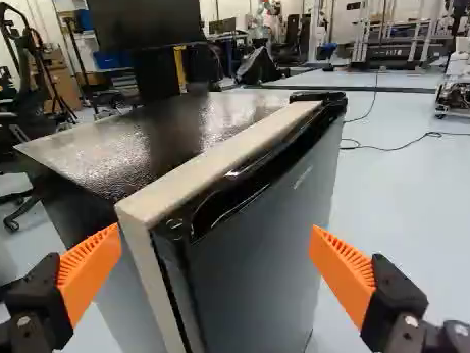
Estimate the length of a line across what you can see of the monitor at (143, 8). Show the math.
True size ~ 156.0 cm
Edges: (92, 17), (197, 0)
Size in pixels = sqrt((197 - 92)**2 + (17 - 0)**2) = 106 px
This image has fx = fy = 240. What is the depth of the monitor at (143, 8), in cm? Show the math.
Depth = focal length * true size / size in pixels = 240 * 156.0 / 106 = 353.2 cm
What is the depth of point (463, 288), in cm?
92.2
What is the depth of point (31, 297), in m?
0.107
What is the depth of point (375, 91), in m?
3.769
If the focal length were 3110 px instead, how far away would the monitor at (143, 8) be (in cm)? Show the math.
Depth = focal length * true size / size in pixels = 3110 * 156.0 / 106 = 4577.0 cm
